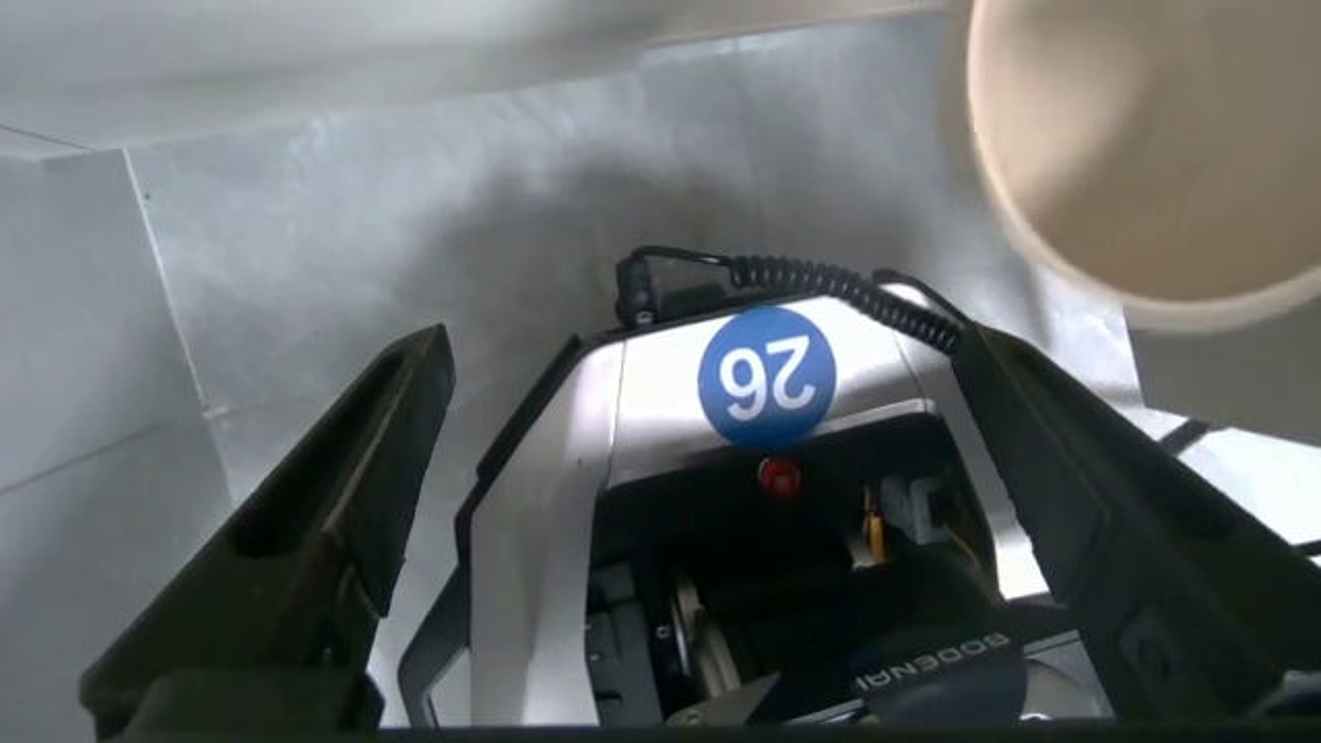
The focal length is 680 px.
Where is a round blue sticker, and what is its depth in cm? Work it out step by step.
Pixel: (768, 360)
Edges: (766, 308), (766, 446)
Size in the image = 446 - 308 = 138 px
Physical size ≈ 9.5 cm
Distance = focal length * physical size / size in the image = 680 * 9.5 / 138 = 46.8 cm
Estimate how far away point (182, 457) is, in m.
0.574
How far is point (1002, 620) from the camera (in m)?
0.325
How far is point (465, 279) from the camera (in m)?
0.615
